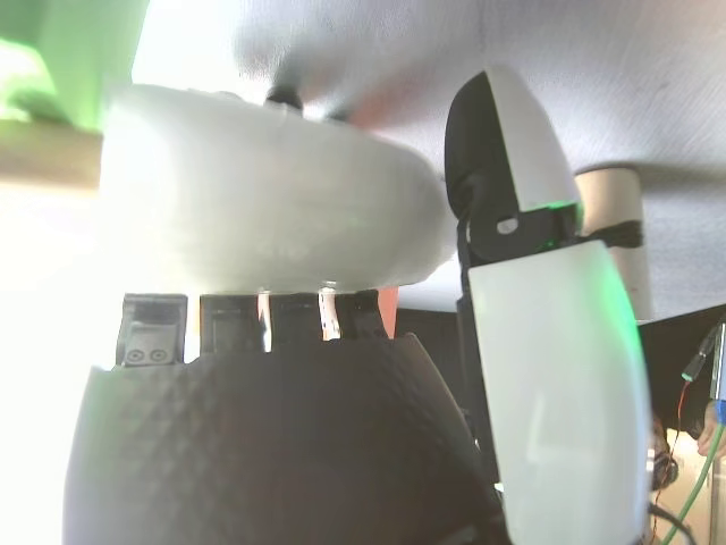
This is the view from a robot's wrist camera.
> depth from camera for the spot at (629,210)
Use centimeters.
About 15.4 cm.
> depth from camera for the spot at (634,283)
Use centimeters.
About 15.1 cm.
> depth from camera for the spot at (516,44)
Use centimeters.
About 10.4 cm.
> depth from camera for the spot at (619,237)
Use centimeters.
About 15.4 cm.
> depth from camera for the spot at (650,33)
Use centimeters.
About 9.4 cm.
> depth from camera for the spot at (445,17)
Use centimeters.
About 9.9 cm.
